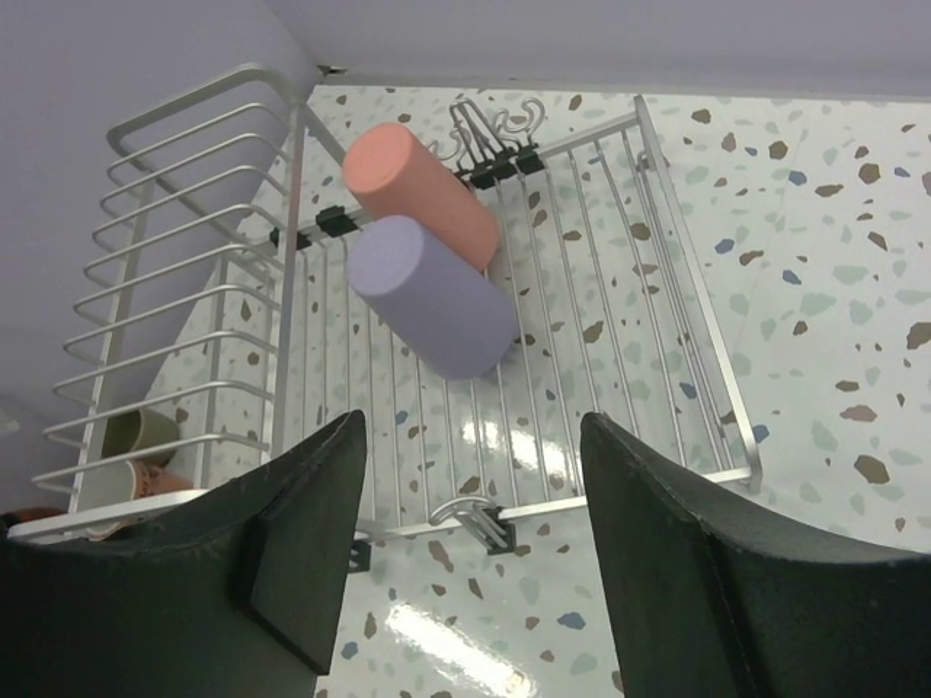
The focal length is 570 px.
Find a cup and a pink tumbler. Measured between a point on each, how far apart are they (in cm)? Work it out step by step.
Cup: at (137, 429), depth ≈ 62.2 cm
Pink tumbler: at (396, 178), depth ≈ 39.4 cm
Gap across the image ≈ 37.6 cm
Depth gap = 62.2 - 39.4 = 22.8 cm
Distance = √(gap across the image² + depth gap²) = √(37.6² + 22.8²) = 44.0 cm
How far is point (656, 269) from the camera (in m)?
0.483
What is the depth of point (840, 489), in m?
0.377
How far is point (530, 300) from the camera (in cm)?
51.8
